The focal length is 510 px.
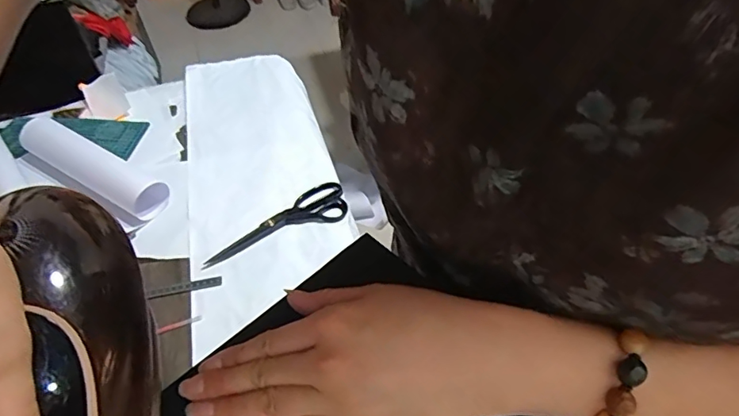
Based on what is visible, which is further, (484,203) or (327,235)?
(327,235)

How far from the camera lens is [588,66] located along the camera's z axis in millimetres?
179

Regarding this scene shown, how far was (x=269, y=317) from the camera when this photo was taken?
1.122 feet

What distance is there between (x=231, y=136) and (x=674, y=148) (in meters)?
0.885

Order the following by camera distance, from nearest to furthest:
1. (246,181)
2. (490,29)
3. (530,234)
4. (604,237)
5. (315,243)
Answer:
(490,29), (604,237), (530,234), (315,243), (246,181)

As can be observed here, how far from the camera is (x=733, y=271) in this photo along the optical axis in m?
0.202

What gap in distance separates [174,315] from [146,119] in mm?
481

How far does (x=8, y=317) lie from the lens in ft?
0.606

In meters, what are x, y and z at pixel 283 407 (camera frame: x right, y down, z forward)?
(-0.046, 0.107, 0.273)

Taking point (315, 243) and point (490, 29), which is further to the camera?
point (315, 243)

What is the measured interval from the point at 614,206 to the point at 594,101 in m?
0.051

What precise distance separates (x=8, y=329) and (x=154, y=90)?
995 millimetres

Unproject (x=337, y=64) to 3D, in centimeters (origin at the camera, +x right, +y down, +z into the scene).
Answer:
(-13.4, -59.9, 213.8)

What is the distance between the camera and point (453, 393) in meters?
0.262

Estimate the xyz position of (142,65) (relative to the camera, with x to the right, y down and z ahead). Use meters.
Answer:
(-0.808, -0.506, 1.817)

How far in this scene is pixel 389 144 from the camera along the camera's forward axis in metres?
0.253

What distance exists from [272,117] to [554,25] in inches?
34.93

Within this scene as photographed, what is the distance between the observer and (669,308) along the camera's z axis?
224mm

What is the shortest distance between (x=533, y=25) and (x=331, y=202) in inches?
26.44

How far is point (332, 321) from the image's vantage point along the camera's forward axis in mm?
277

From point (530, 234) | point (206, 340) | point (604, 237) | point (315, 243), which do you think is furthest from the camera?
point (315, 243)

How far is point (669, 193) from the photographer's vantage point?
7.82 inches

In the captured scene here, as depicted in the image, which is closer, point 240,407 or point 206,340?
point 240,407
